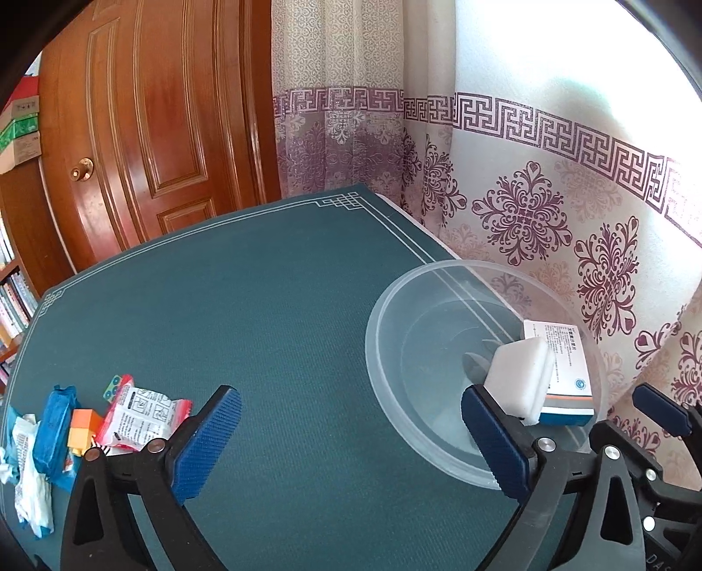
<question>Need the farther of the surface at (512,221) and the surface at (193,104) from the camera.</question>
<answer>The surface at (193,104)</answer>
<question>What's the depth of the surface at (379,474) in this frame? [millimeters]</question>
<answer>~155 mm</answer>
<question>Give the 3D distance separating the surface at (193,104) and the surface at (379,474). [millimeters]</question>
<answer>~892 mm</answer>
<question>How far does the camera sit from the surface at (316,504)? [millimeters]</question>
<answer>~140 mm</answer>
